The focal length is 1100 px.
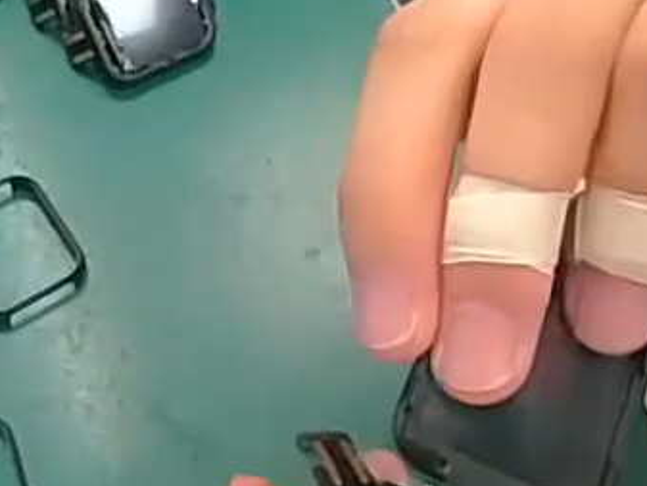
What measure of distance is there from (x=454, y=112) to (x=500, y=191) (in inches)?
0.56

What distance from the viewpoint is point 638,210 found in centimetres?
16.1

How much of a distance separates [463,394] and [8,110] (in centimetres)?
24.9

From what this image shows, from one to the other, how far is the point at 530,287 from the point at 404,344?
0.020m

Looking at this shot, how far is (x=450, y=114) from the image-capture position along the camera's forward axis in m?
0.163

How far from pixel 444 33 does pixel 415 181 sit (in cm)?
2.4

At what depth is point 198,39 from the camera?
37.7 cm

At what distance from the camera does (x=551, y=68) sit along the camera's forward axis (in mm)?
159

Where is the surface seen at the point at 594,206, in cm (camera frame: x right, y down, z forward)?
(3.9, -0.5, 16.5)

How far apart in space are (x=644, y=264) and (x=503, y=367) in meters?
0.025

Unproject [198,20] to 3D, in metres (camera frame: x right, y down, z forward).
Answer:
(-0.043, -0.077, 0.376)

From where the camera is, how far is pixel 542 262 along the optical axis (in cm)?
15.7

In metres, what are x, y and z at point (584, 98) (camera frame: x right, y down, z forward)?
(0.036, -0.020, 0.158)

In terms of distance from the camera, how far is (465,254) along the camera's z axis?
0.159 meters

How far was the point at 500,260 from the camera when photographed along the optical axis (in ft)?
0.514

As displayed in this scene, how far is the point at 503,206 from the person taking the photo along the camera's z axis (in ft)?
0.515

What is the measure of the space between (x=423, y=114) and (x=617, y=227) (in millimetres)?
32

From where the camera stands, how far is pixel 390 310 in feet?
0.536
